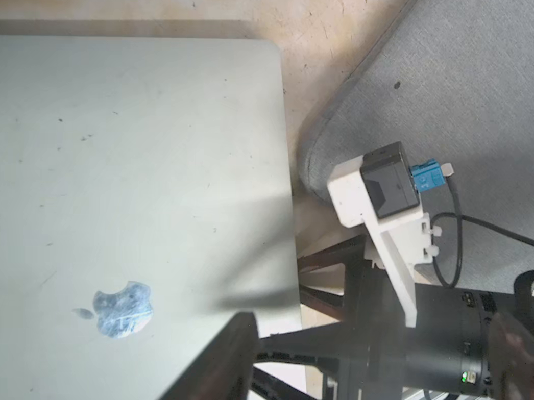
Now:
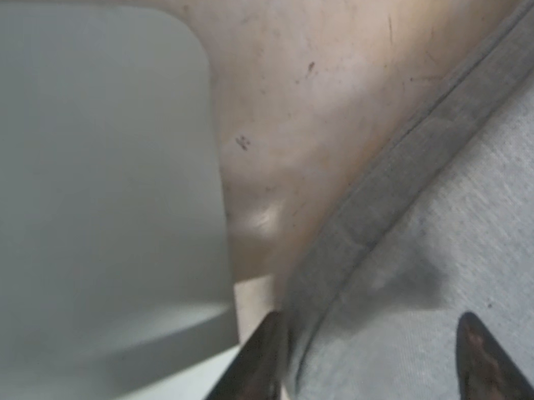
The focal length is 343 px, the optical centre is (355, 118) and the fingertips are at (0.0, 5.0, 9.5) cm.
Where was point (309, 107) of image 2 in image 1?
[306, 80]
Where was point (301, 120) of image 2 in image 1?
[303, 84]
